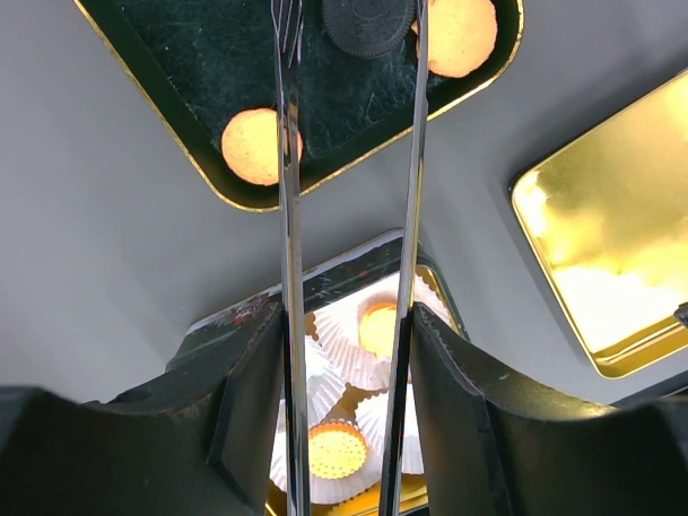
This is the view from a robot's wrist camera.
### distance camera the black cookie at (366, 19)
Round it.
Approximately 22 centimetres

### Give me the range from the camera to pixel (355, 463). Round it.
Approximately 33 centimetres

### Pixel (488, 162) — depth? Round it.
Approximately 26 centimetres

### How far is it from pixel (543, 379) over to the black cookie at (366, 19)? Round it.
Approximately 27 centimetres

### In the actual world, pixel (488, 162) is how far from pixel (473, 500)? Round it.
Approximately 22 centimetres

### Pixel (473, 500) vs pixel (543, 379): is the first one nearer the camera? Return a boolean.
True

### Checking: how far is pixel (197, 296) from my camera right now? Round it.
Approximately 29 centimetres

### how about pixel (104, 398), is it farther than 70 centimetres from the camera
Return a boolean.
False

